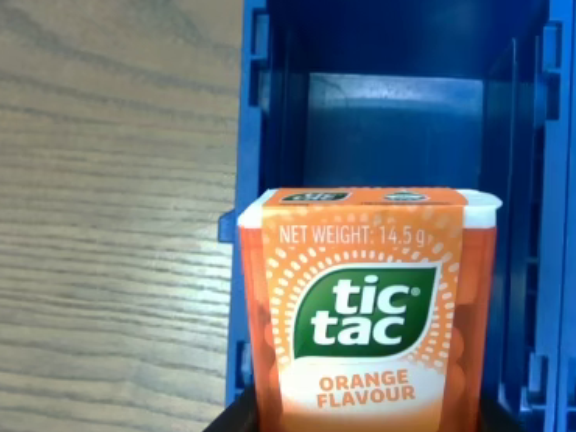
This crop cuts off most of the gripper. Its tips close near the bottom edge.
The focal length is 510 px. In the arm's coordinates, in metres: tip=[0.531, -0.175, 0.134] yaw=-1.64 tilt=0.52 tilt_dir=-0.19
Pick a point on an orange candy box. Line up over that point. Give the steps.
Orange candy box: pixel (369, 339)
Going straight down, the gripper lands at: (359, 419)
Offset right in the image ≈ 0.002 m
Offset up in the image ≈ 0.020 m
Image right, in the arm's axes = (cos(yaw), sin(yaw)) = (cos(-1.64), sin(-1.64)) = (-0.069, -0.998)
Image up, in the arm's axes = (-sin(yaw), cos(yaw)) = (0.998, -0.069)
Move = offset right × image right + offset up × image up = 0.002 × (-0.069, -0.998) + 0.020 × (0.998, -0.069) = (0.020, -0.003) m
Goal = tip + move = (0.531, -0.175) + (0.020, -0.003) = (0.551, -0.178) m
Distance to move = √(0.020² + (-0.003)²) = 0.02022 m
Lined up before moving (within 0.02 m)? 0.02022 ≥ 0.02, so no
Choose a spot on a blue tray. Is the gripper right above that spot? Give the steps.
Blue tray: pixel (400, 123)
Going straight down, the gripper lands at: (359, 419)
Offset right in the image ≈ 0.018 m
Offset up in the image ≈ 0.090 m
Image right, in the arm's axes = (cos(yaw), sin(yaw)) = (cos(-1.64), sin(-1.64)) = (-0.069, -0.998)
Image up, in the arm's axes = (-sin(yaw), cos(yaw)) = (0.998, -0.069)
Move = offset right × image right + offset up × image up = 0.018 × (-0.069, -0.998) + 0.090 × (0.998, -0.069) = (0.089, -0.024) m
Goal = tip + move = (0.531, -0.175) + (0.089, -0.024) = (0.620, -0.199) m
Distance to move = √(0.089² + (-0.024)²) = 0.092 m
Lined up (within 0.02 m)? 0.092 ≥ 0.02, so no
